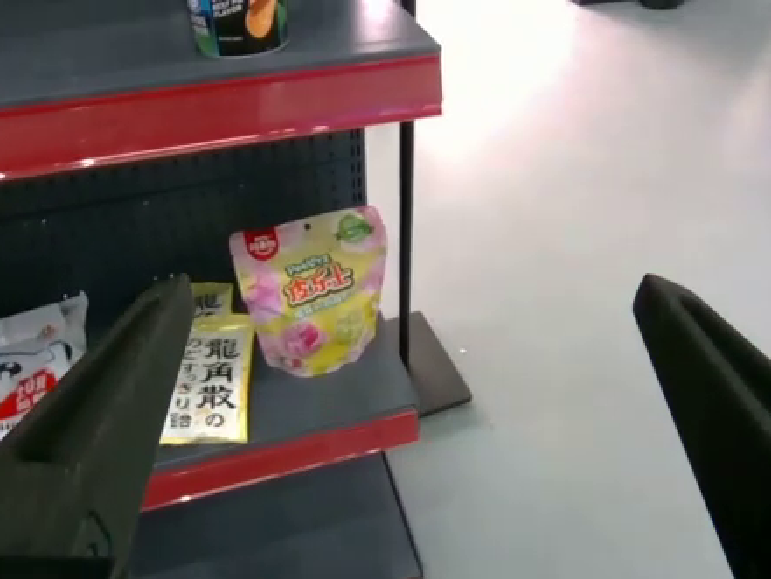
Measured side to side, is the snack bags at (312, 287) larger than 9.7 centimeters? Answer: Yes
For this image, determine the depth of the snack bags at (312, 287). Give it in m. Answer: 0.65 meters
